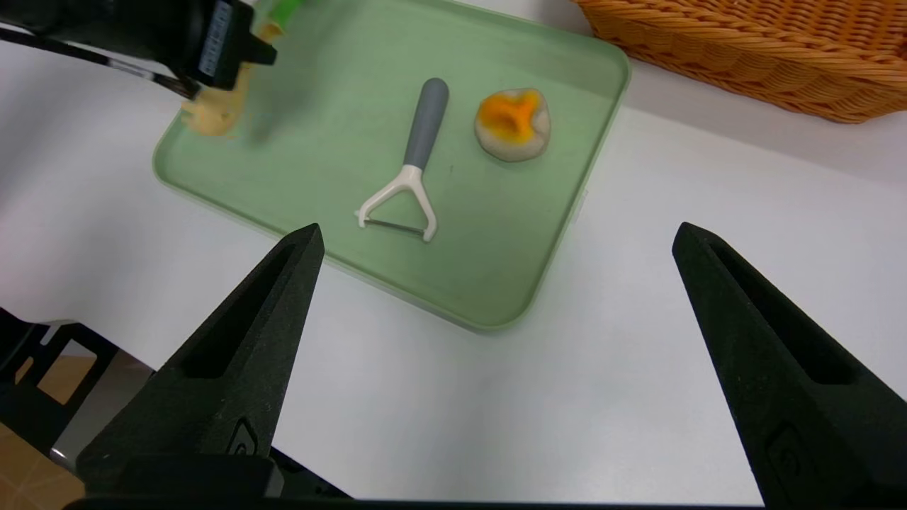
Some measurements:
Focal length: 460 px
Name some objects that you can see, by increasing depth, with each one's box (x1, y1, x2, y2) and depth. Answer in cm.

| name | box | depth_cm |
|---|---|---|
| brown wicker basket | [573, 0, 907, 123] | 27.5 |
| white orange round object | [475, 89, 551, 162] | 34.7 |
| gray vegetable peeler | [356, 78, 449, 242] | 39.0 |
| green tray | [154, 0, 630, 330] | 42.2 |

